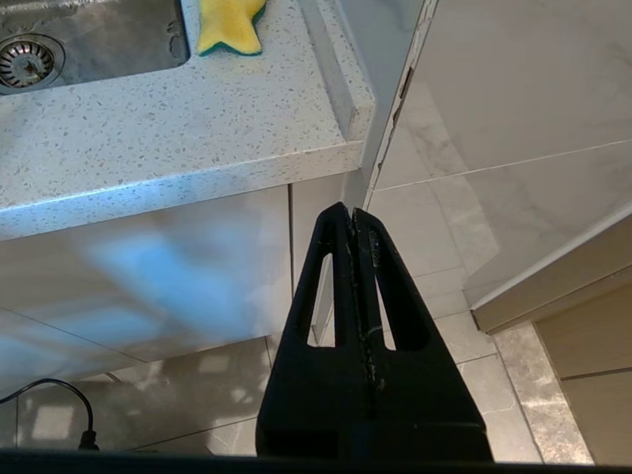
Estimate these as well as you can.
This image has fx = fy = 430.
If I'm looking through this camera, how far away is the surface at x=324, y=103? 31.1 centimetres
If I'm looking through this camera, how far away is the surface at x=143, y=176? 28.2 centimetres
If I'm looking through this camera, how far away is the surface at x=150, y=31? 60.5 centimetres
